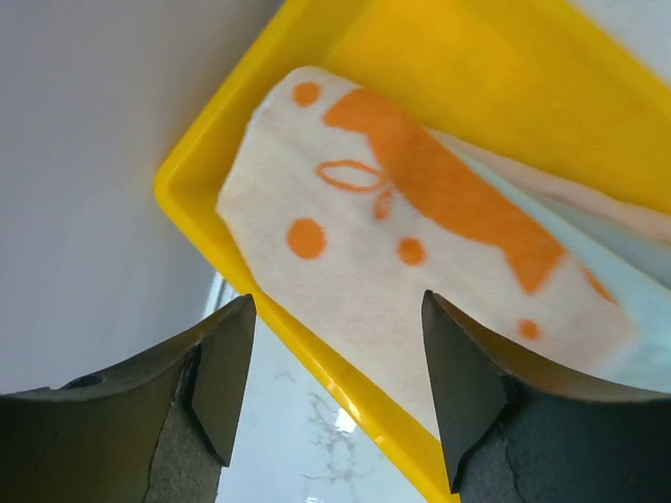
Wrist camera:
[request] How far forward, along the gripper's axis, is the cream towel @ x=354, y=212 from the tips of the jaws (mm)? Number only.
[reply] 92
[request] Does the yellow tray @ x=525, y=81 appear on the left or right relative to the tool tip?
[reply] right
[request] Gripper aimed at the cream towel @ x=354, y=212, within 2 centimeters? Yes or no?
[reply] no
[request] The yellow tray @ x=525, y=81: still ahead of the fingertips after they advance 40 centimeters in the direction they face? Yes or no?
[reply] no
